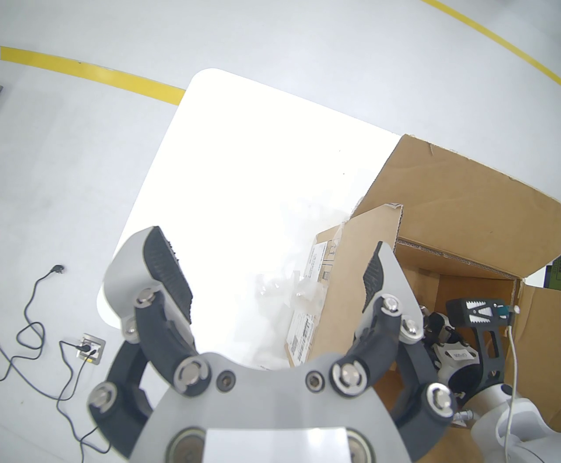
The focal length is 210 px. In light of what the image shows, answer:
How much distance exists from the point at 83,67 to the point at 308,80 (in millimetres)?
1338

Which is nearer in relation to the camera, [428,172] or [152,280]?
[152,280]

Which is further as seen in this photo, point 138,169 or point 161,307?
point 138,169

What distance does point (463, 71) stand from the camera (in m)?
1.372

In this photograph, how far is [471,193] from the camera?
0.225m

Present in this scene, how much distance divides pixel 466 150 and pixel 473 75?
0.725 metres

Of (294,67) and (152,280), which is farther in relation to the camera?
(294,67)

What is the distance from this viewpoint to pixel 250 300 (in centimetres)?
41.8

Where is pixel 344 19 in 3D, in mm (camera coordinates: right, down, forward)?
(490, -1466, 1320)

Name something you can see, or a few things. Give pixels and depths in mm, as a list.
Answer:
- counter [246, 175]: 449 mm

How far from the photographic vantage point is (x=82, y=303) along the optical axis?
3.118ft

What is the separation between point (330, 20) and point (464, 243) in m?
1.779

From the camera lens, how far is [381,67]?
4.217ft

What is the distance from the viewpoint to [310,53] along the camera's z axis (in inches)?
49.03

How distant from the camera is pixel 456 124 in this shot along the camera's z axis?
4.157 ft

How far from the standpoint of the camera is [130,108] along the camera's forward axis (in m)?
1.106

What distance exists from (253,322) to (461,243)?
1.191 feet

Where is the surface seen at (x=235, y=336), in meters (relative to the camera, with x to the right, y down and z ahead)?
(-0.072, 0.199, 0.407)
